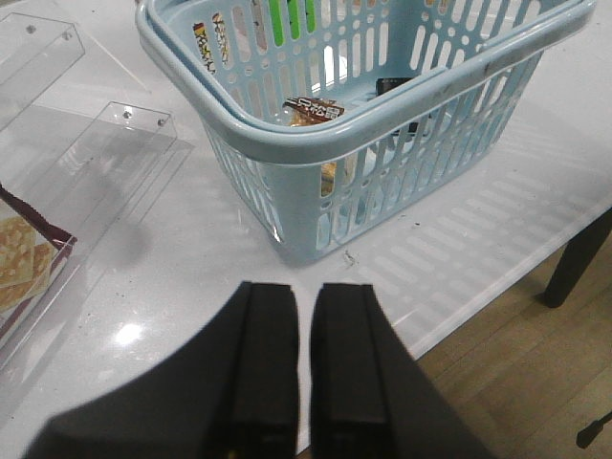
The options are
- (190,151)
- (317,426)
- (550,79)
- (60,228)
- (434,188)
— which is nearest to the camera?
(317,426)

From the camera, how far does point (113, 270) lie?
0.434 meters

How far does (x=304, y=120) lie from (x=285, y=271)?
0.477 feet

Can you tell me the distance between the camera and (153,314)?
0.404m

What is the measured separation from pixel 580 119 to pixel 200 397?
57.5 cm

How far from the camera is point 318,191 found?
32.8 centimetres

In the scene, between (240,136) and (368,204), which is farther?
(368,204)

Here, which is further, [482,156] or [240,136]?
[482,156]

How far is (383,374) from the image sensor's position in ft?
0.261

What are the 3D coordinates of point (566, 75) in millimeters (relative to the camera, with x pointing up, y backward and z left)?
(162, -576, -317)

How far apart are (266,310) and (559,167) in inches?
18.64

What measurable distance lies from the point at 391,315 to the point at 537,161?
24.1cm

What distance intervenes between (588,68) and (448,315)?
39.7 cm

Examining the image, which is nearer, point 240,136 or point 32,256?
point 240,136

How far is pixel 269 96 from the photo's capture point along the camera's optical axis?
0.489 m

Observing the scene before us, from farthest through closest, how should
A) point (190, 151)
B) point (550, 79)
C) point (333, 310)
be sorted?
point (550, 79)
point (190, 151)
point (333, 310)

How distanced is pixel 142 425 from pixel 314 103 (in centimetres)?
41.6

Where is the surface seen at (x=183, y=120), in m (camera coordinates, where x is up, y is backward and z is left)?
(0.105, -0.561, 0.148)

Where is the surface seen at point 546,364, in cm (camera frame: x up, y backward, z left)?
(-37.2, -112.3, -56.9)

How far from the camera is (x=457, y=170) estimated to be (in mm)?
465

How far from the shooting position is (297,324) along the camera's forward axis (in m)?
0.098

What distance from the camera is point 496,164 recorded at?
49.1 cm

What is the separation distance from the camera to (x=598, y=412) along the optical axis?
1048mm
